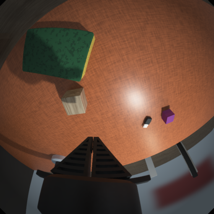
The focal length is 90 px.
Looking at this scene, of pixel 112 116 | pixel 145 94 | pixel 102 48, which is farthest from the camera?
pixel 112 116

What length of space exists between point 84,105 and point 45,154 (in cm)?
33.1

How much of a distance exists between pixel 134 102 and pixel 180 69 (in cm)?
12.8

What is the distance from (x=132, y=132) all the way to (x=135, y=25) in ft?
0.76

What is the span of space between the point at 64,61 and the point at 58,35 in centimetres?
3.4

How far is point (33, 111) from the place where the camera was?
169mm

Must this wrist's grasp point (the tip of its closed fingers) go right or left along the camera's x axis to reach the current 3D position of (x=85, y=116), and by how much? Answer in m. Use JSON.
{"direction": "left", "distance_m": 0.027}

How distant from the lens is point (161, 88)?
6.35 inches

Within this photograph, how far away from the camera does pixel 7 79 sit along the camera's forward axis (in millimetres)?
115

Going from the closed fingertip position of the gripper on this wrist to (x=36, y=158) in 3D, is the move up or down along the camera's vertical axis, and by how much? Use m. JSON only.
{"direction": "down", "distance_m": 0.218}

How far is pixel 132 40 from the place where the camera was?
0.11m

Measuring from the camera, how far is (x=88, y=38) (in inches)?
3.16

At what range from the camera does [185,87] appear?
0.16 meters

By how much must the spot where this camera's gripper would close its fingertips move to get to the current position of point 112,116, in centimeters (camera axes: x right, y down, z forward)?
(2.9, -2.0, 8.3)

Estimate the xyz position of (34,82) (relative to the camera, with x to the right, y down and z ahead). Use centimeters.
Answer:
(-14.1, -4.8, 13.3)

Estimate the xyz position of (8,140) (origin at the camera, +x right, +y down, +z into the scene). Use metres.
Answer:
(-0.487, 0.164, 0.242)

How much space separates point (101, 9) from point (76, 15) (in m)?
0.04

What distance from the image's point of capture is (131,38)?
111 mm

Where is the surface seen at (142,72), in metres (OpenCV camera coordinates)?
(0.062, -0.060, 0.142)

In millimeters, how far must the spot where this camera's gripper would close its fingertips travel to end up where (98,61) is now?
111

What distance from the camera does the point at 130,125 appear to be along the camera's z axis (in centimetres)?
20.8

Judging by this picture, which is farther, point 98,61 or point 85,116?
point 85,116

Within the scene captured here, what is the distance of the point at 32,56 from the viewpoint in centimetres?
8.0

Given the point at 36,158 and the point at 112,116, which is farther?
the point at 36,158

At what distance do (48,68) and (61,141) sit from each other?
0.691 feet

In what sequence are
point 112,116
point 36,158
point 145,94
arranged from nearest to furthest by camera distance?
point 145,94, point 112,116, point 36,158

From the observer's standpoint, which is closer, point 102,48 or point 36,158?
point 102,48
